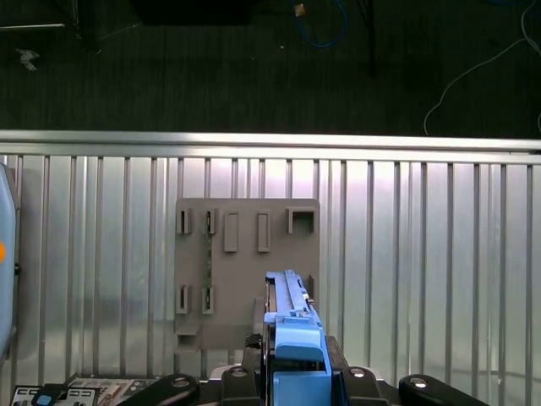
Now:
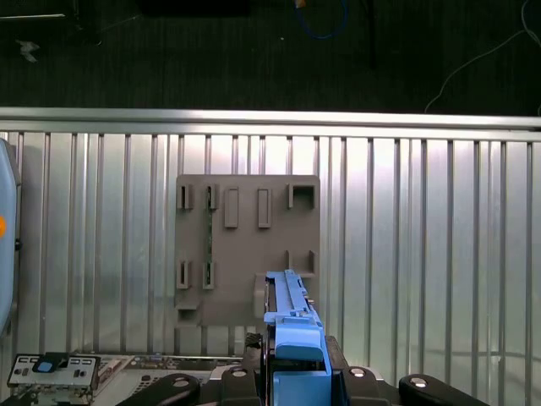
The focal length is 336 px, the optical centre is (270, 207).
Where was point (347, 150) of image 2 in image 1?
[347, 173]
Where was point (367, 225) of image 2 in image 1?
[366, 248]
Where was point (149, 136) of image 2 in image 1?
[148, 159]
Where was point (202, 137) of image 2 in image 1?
[201, 160]
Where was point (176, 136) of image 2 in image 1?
[175, 159]
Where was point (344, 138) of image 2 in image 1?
[344, 161]
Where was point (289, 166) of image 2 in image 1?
[289, 189]
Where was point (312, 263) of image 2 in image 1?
[312, 289]
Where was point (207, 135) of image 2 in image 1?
[206, 158]
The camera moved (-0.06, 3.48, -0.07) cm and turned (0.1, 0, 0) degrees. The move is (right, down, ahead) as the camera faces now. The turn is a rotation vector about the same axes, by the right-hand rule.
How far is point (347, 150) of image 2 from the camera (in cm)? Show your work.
Match in image 1: (347, 173)
Lens distortion: small
Without the rotation = (347, 173) rotated by (-0.1, 0, 0) degrees = (347, 174)
Disparity in y = 174 − 150 = 24 px
Pixels from centre = 174 − 207 = -33 px
Depth = (focal length × move down − pixels from centre × move ahead) ÷ disparity = (336 × 3.48 − (-33) × (-0.07)) ÷ 24 = (1169.28 − 2.31) ÷ 24 = 1166.97 ÷ 24 = 48.6 cm
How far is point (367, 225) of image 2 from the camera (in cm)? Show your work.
Match in image 1: (366, 248)
Lens distortion: small
Without the rotation = (366, 248) rotated by (-0.1, 0, 0) degrees = (366, 249)
Disparity in y = 249 − 225 = 24 px
Pixels from centre = 249 − 207 = 42 px
Depth = (focal length × move down − pixels from centre × move ahead) ÷ disparity = (336 × 3.48 − 42 × (-0.07)) ÷ 24 = (1169.28 − (-2.94)) ÷ 24 = 1172.22 ÷ 24 = 48.8 cm
